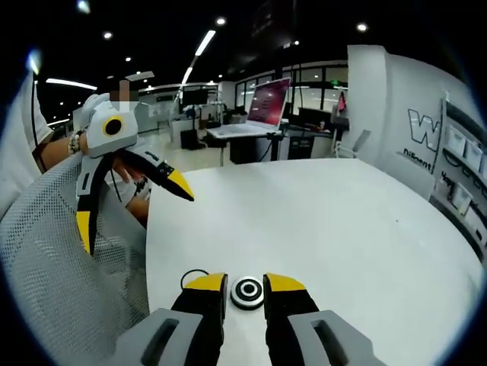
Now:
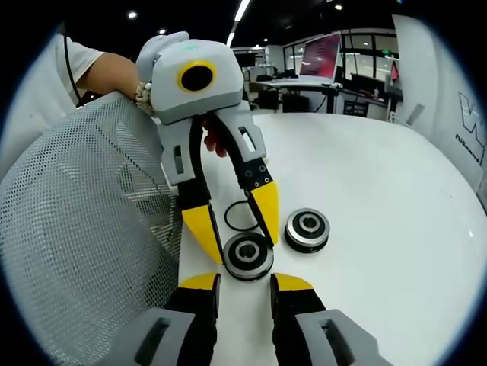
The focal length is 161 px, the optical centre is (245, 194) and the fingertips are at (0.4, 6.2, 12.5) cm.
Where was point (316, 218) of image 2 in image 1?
[254, 284]
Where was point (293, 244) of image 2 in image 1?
[238, 305]
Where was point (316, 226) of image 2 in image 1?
[255, 291]
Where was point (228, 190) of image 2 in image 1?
[183, 252]
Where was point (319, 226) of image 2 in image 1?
[257, 290]
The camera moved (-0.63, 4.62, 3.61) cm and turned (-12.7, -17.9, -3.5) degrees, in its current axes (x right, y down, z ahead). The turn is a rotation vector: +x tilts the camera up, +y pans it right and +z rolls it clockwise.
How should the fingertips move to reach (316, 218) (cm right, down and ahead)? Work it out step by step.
In image 1: (254, 284)
Lens distortion: too large to triangulate
Depth ≈ 14.0 cm
Right of the camera ≈ 6.7 cm
Down from the camera ≈ 2.2 cm
From the fingertips = (right, down, depth) − fingertips = (6.7, 2.2, 14.0) − (0.4, 6.2, 12.5) = (6.3, -4.0, 1.5) cm
If I closed now, would that point be between the fingertips? no
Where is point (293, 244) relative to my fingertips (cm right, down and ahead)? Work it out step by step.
In image 1: (238, 305)
Lens distortion: too large to triangulate
Depth ≈ 13.6 cm
Right of the camera ≈ 4.3 cm
Down from the camera ≈ 4.5 cm
From the fingertips = (right, down, depth) − fingertips = (4.3, 4.5, 13.6) − (0.4, 6.2, 12.5) = (3.9, -1.7, 1.1) cm
If I closed now, would that point be between the fingertips? maybe
